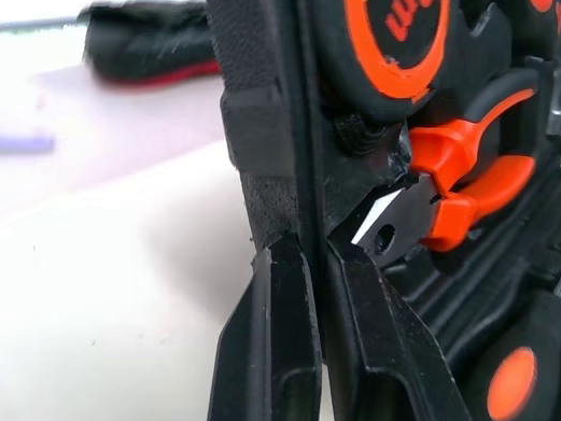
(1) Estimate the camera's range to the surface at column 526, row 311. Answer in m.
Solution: 0.139
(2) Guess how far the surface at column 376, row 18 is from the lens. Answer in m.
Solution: 0.086
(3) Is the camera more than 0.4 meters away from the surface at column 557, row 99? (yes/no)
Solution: No
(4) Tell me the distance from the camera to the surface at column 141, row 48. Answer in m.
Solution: 0.419
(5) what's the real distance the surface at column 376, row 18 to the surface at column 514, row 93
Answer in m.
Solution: 0.080
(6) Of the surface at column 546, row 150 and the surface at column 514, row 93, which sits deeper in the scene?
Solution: surface at column 546, row 150
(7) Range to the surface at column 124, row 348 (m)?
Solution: 0.152
